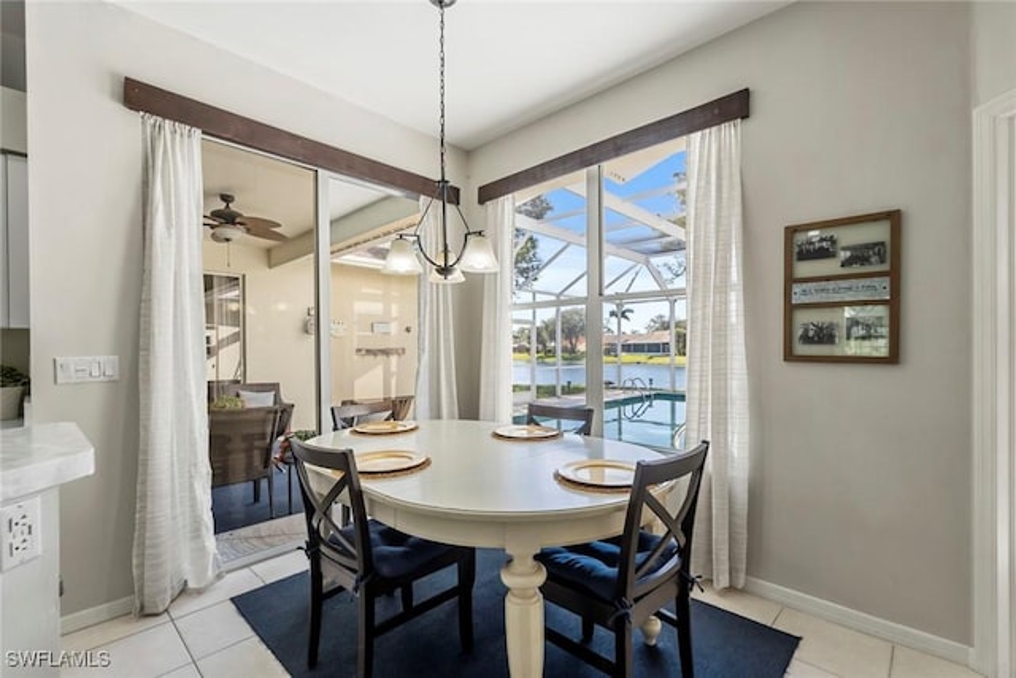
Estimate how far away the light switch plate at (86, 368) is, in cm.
210.5
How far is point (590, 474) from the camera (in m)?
1.651
